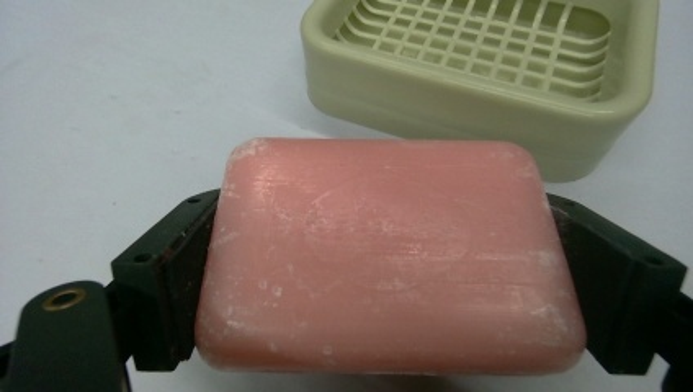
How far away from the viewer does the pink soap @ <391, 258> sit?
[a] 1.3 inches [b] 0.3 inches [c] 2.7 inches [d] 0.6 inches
[c]
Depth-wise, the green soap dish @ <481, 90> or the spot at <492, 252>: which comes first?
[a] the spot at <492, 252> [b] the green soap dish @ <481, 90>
[a]
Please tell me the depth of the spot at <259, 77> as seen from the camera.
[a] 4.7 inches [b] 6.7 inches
[b]
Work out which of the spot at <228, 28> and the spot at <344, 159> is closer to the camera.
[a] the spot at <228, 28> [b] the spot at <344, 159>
[b]
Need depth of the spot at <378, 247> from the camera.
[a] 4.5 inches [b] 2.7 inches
[b]
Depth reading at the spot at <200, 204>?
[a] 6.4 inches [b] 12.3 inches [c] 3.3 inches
[c]
